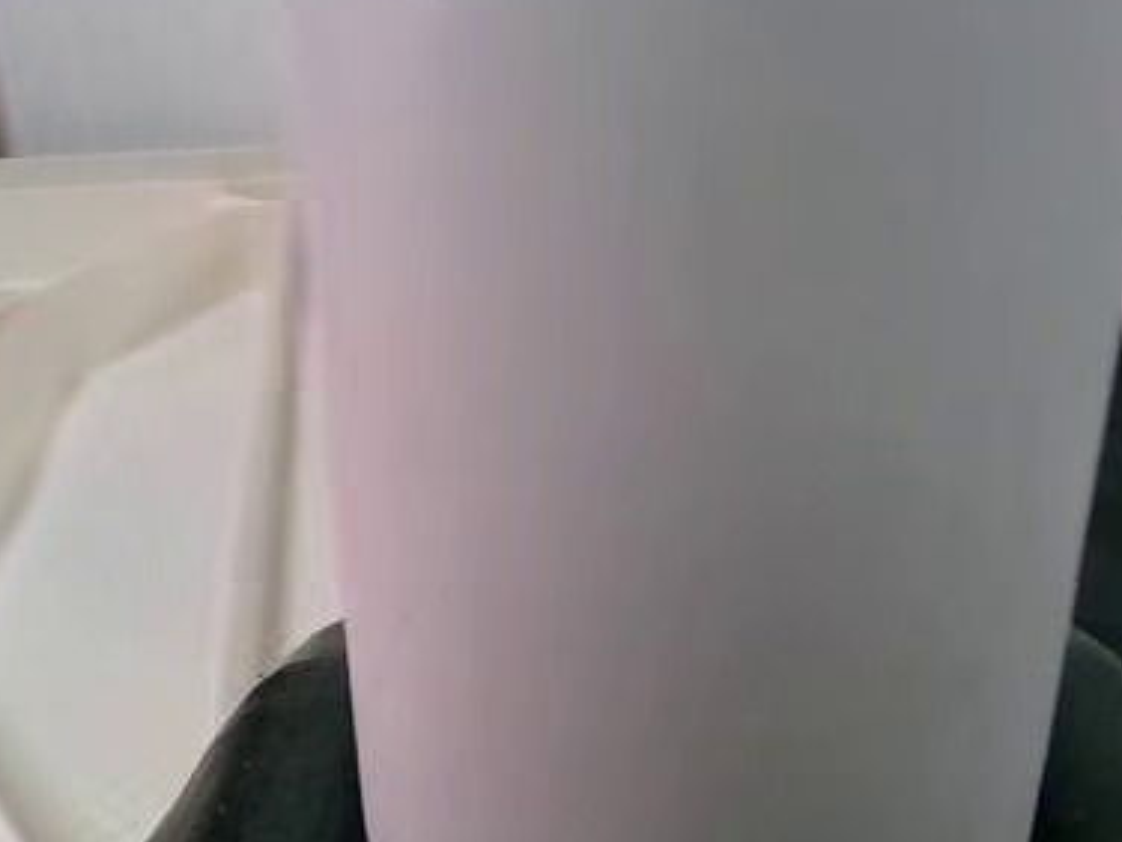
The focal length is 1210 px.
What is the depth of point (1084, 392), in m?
0.055
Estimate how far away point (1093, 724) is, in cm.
6.6
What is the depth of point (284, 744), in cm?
6.8
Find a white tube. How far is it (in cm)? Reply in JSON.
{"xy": [819, 443], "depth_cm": 5.1}
